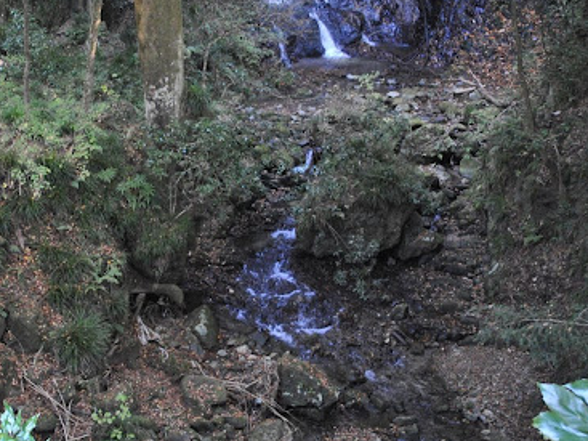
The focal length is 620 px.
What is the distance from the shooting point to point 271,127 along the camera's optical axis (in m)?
9.90

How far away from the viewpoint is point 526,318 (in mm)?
5733

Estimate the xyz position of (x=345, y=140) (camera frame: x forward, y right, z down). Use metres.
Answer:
(9.06, 0.71, -1.15)

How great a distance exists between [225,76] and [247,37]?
0.73 metres

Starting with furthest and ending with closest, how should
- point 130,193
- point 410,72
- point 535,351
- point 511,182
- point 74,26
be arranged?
point 410,72
point 74,26
point 511,182
point 130,193
point 535,351

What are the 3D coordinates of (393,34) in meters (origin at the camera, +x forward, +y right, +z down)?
(15.82, 2.41, -4.61)

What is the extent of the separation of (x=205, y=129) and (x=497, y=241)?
165 inches

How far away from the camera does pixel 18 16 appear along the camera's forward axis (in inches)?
385

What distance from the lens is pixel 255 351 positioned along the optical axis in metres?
7.35

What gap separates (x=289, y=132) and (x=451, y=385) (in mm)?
5146

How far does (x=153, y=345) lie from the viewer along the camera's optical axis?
6.76m

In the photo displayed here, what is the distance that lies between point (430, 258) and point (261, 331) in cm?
290

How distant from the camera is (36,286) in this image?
586 centimetres

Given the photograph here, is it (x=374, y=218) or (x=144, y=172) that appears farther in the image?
(x=374, y=218)

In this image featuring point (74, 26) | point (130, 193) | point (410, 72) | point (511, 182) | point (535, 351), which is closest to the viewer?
point (535, 351)

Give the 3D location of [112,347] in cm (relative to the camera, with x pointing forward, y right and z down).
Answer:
(621, -188, 131)

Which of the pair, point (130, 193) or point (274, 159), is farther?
point (274, 159)

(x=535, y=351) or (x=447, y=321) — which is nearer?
(x=535, y=351)

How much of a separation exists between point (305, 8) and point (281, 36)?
16.7ft

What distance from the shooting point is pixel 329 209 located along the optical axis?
879 cm

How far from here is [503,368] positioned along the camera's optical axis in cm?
731

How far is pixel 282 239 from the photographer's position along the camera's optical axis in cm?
949

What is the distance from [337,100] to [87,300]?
6.81 meters
